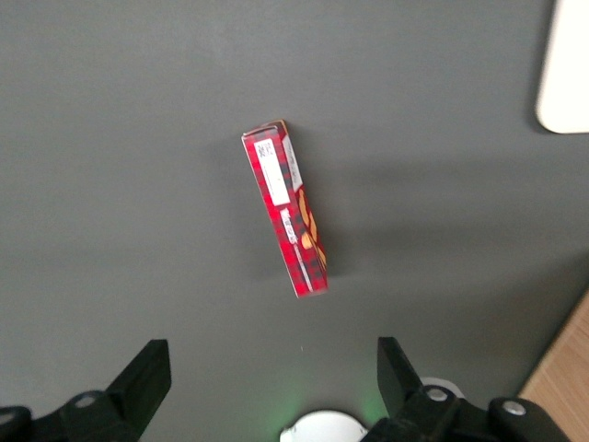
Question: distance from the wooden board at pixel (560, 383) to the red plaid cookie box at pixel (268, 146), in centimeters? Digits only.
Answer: 56.3

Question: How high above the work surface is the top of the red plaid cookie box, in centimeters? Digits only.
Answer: 10.1

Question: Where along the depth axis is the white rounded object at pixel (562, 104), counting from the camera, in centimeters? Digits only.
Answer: 44.4

